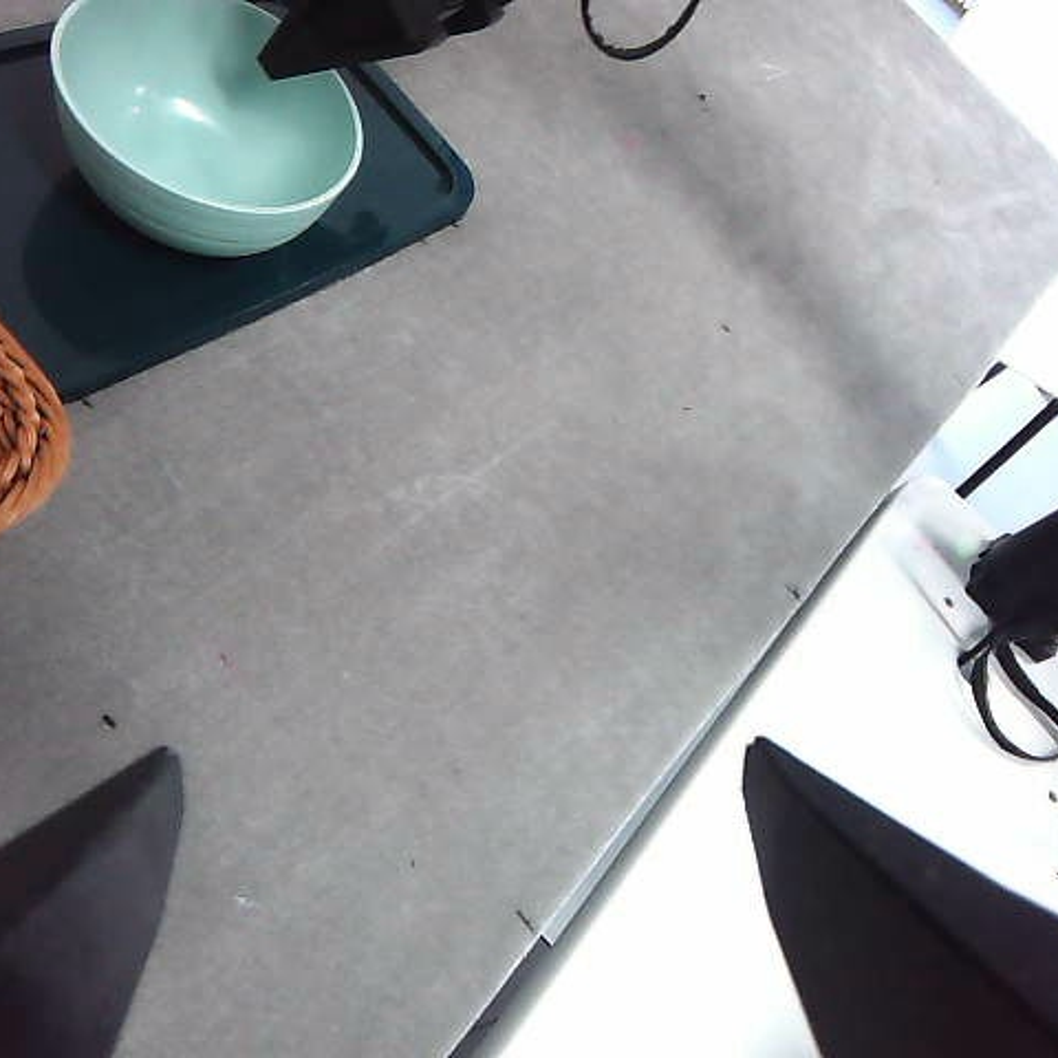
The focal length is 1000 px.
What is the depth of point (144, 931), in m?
0.110
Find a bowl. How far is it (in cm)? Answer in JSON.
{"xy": [221, 159], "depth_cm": 45.3}
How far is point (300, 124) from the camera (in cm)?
44.4
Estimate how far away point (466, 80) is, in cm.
56.5
